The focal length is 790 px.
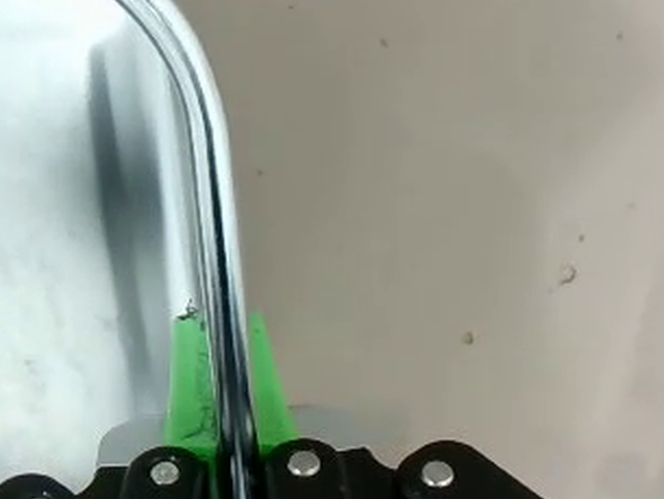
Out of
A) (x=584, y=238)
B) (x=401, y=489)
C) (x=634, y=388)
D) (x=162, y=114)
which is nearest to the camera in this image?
(x=401, y=489)

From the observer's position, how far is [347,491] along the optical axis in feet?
0.336

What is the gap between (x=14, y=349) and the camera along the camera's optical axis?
16.6 cm

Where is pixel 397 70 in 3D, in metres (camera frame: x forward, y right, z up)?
(0.149, 0.013, 0.034)

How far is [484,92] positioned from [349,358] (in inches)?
2.63

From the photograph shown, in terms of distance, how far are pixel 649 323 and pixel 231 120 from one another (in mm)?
113

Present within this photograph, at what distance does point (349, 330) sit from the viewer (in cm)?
17.6

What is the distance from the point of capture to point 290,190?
158 millimetres

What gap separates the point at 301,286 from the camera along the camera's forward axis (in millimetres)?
169

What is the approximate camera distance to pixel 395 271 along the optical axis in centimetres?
17.0

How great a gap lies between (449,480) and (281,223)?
0.073 metres

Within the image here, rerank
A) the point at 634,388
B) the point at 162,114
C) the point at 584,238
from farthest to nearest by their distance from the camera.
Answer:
1. the point at 634,388
2. the point at 584,238
3. the point at 162,114

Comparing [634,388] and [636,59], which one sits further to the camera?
[634,388]

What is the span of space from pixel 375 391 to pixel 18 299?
8.4 centimetres

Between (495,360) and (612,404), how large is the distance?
40mm

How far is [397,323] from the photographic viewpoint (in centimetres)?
17.7

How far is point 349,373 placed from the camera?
18.2 cm

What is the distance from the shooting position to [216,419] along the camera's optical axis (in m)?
0.122

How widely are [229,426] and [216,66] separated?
0.066 metres

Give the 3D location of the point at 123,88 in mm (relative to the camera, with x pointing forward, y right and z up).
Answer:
(142, -39, 30)

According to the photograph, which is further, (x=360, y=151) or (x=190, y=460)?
(x=360, y=151)

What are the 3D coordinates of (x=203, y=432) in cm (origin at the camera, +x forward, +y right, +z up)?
(11.8, -1.9, -2.8)

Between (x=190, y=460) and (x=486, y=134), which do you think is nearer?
(x=190, y=460)
